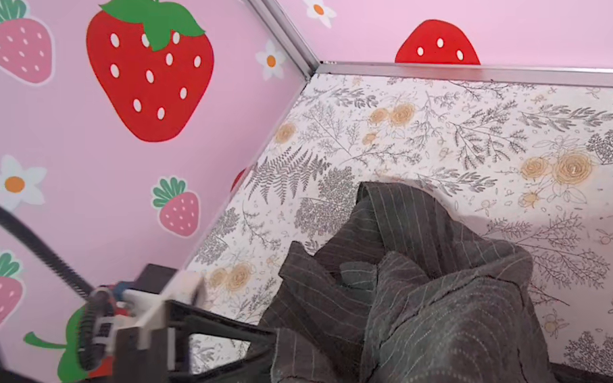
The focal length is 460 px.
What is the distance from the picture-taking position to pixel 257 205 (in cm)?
71.0

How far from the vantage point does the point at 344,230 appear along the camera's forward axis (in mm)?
533

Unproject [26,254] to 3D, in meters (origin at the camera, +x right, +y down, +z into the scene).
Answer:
(-0.329, 0.076, 0.665)

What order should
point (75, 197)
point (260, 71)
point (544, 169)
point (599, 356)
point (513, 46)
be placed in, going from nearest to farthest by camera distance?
point (599, 356), point (544, 169), point (513, 46), point (75, 197), point (260, 71)

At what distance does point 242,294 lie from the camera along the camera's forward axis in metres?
0.622

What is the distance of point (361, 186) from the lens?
555 millimetres

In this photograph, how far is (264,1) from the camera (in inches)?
31.35

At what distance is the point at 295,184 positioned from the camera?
0.683 m

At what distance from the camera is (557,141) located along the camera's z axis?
45.6 cm

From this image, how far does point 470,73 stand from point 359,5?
0.192 metres

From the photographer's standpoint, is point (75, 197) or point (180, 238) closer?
point (75, 197)

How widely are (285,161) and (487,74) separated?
32.3cm

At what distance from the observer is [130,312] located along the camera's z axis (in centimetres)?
31.9

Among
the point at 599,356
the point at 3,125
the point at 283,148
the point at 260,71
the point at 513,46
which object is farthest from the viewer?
the point at 260,71

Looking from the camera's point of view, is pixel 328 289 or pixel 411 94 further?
pixel 411 94

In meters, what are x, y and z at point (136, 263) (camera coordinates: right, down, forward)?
(-0.235, 0.101, 0.750)

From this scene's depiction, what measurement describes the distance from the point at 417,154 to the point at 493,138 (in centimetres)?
10.0

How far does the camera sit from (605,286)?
0.347 metres

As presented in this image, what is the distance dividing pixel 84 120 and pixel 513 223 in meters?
0.556

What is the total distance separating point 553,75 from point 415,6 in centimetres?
20.8

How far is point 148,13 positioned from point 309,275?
43.2 centimetres

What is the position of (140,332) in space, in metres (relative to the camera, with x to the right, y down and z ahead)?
(-0.094, 0.080, 0.303)

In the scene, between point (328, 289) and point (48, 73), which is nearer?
point (328, 289)
